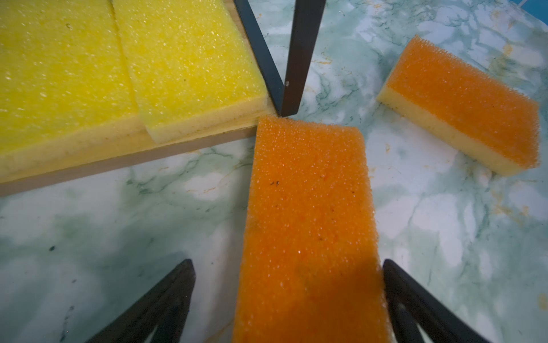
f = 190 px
1. Sorting the orange rectangular foam sponge located at (x=311, y=291) and the placed yellow sponge located at (x=198, y=83) by pixel x in descending order, which comes first, the orange rectangular foam sponge located at (x=311, y=291) or the placed yellow sponge located at (x=198, y=83)?
the orange rectangular foam sponge
2. In a mirror-image copy of this picture, where would the orange rectangular foam sponge located at (x=311, y=291) be relative to the placed yellow sponge located at (x=198, y=83): right or left?
left
